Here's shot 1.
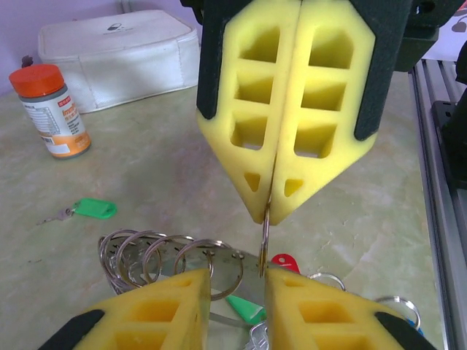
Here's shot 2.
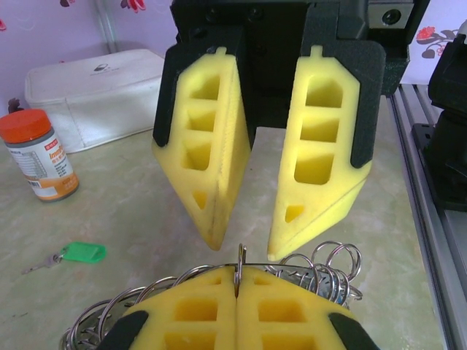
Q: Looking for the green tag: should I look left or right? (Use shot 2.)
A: left
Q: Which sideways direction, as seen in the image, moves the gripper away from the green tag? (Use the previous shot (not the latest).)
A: right
